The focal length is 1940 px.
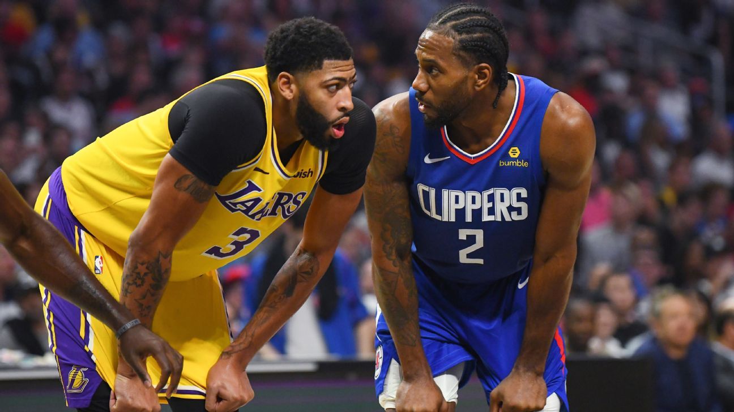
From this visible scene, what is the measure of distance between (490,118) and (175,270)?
1.27 metres

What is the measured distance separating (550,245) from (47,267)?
207 centimetres

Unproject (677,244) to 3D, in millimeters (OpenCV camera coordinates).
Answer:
(3301, 412, 20625)

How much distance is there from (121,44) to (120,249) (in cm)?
1319

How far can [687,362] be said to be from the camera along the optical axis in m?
12.7

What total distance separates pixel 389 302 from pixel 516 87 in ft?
3.11

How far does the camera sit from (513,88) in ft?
23.4

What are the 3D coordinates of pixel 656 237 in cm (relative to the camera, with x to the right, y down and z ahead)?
(308, 34, 2062)

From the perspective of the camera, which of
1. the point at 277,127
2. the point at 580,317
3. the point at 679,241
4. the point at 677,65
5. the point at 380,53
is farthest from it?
the point at 677,65

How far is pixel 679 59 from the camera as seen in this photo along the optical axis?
29.6 m

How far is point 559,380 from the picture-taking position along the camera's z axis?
7449 millimetres

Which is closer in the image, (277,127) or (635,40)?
(277,127)

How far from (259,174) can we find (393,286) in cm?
96

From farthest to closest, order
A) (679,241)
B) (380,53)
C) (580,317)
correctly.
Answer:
(380,53)
(679,241)
(580,317)

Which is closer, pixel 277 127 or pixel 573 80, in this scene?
pixel 277 127

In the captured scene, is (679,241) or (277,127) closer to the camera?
(277,127)

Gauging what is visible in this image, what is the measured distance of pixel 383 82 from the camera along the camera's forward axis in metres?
23.0

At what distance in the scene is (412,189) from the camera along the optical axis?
729cm

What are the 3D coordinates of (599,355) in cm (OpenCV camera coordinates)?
(140, 90, 1166)

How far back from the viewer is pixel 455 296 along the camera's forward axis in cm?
763

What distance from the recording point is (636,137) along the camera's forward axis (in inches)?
978

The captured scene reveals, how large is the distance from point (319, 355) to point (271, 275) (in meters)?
0.71

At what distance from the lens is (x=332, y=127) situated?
257 inches
